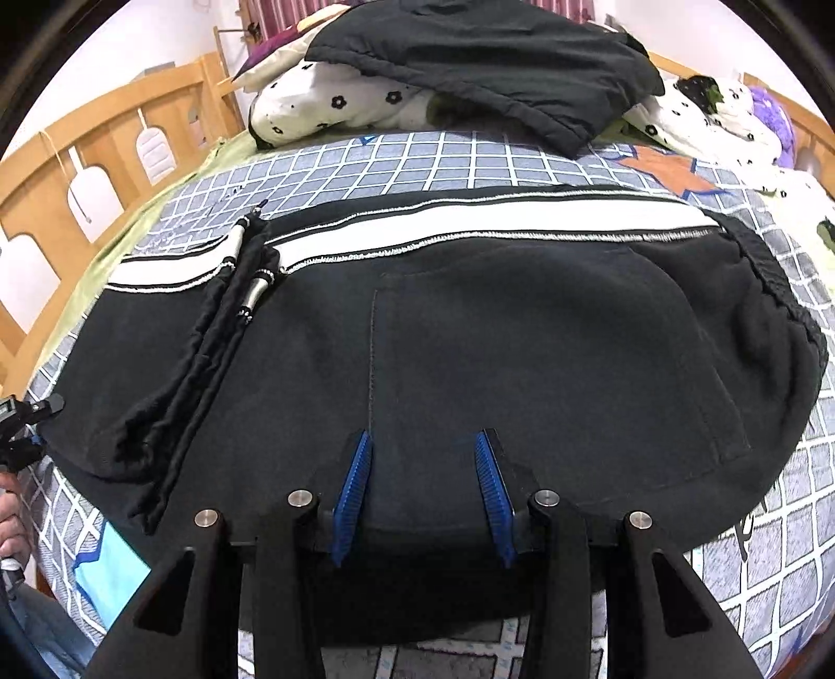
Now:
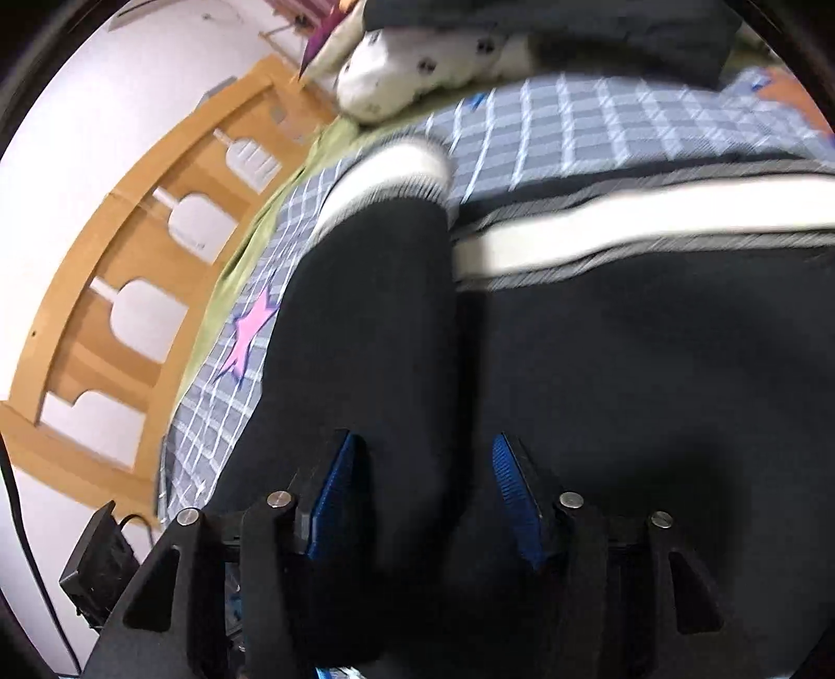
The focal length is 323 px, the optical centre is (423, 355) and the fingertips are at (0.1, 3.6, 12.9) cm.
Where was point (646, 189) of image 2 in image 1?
[481, 201]
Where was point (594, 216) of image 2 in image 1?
[436, 211]
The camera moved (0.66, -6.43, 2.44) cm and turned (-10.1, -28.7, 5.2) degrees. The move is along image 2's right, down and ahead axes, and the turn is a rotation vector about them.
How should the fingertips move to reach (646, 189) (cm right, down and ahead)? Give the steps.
Same point in image 1: (481, 201)
Lens distortion: too large to triangulate
Estimated depth: about 11.0 cm
Right of the camera: about 10.6 cm
Down from the camera: about -7.8 cm
Offset = (right, down, depth) - fingertips = (10.6, -7.8, 11.0) - (0.1, 3.6, 12.9) = (10.5, -11.4, -1.9) cm
Would closing now pinch that exact spot? no
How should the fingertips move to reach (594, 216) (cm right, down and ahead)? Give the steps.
Same point in image 1: (436, 211)
Lens distortion: significant, but it mostly cancels in the depth
Without the rotation = (436, 211) rotated by (10.1, 28.7, -5.2) degrees = (608, 94)
Shift in y = 94 - 216 = -122 px
Pixels from centre = 94 - 355 = -261 px
Depth = (focal length * move down - pixels from centre * move ahead) / shift = (323 * (-6.43) - (-261) * 2.44) / (-122) = (-2076.89 - (-636.84)) / (-122) = -1440.05 / (-122) = 11.8 cm
Right of the camera: about 7.5 cm
Down from the camera: about -6.1 cm
Offset = (right, down, depth) - fingertips = (7.5, -6.1, 11.8) - (0.1, 3.6, 12.9) = (7.4, -9.7, -1.1) cm
Would closing now pinch that exact spot? no
